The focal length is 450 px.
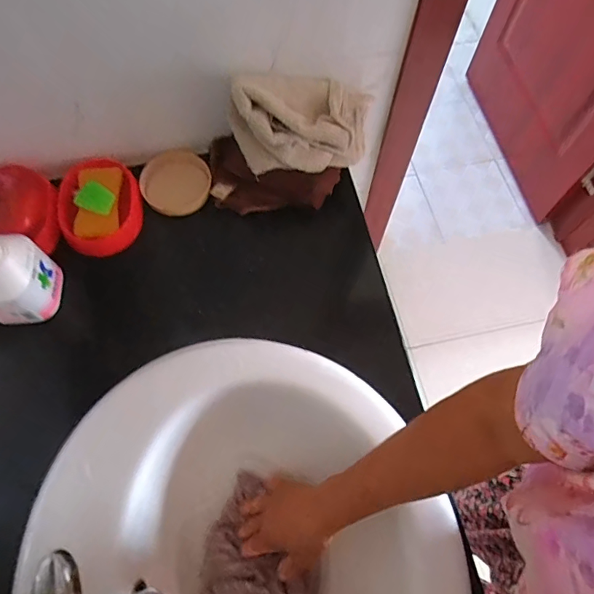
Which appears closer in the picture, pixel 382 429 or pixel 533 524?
pixel 533 524

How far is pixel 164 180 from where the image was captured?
0.640m

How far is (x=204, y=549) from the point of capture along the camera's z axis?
0.564 m

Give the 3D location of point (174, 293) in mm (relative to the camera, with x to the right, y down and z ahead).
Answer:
(-161, -4, 594)

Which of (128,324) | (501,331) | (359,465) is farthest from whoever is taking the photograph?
(501,331)

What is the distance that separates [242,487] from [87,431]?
0.210 m

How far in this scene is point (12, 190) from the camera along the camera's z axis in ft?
1.906

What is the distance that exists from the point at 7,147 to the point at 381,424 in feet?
2.239

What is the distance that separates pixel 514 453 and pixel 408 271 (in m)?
1.275

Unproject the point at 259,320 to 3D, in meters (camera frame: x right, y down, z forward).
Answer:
(-0.049, 0.031, 0.589)

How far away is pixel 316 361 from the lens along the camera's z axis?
55.0 centimetres

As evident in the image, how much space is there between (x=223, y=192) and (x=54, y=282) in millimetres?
248

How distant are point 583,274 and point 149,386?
1.466 feet

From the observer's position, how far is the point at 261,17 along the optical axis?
2.289 ft

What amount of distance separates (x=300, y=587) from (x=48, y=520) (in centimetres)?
29.0

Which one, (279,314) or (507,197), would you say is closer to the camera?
(279,314)

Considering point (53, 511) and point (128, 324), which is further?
point (128, 324)

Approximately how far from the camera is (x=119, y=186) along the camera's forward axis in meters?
0.619

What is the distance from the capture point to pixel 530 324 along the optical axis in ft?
4.576

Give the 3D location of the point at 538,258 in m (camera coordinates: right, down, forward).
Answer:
(0.831, -0.132, 1.562)

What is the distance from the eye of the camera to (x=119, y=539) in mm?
489

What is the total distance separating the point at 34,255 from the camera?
52.6 cm

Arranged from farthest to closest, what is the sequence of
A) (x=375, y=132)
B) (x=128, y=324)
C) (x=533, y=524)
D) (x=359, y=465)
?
1. (x=375, y=132)
2. (x=128, y=324)
3. (x=359, y=465)
4. (x=533, y=524)
